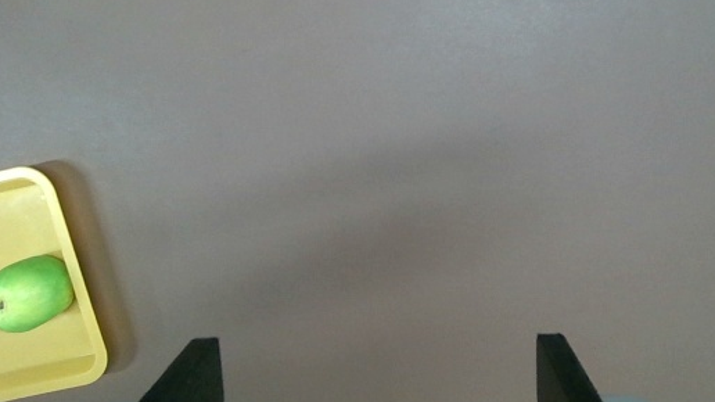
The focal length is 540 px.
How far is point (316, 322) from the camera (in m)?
0.625
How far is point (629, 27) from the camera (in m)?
0.558
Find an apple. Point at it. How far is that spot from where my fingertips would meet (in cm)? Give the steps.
Where the fingertips would meet: at (379, 345), depth ≈ 16.4 cm
Apple: at (28, 294), depth ≈ 57.2 cm
Ahead = object depth − fingertip depth = 57.2 − 16.4 = 40.8 cm
Right of the fingertips ≈ -40.5 cm
Down from the fingertips ≈ 9.5 cm
Total distance = √(ahead² + right² + down²) = √(40.8² + (-40.5)² + 9.5²) = 58.3 cm
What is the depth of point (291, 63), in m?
0.583
